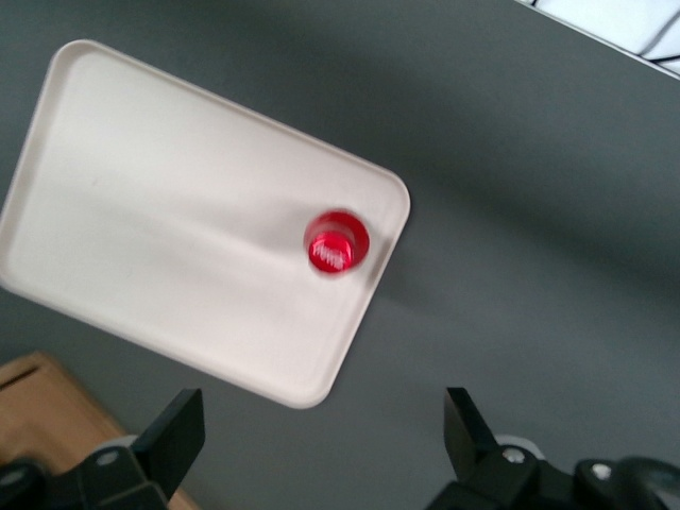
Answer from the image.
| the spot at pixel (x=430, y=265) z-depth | 17 inches |
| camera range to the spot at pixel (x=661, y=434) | 18 inches |
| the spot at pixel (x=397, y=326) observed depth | 17 inches |
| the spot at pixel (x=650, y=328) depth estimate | 18 inches |
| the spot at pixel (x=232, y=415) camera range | 18 inches |
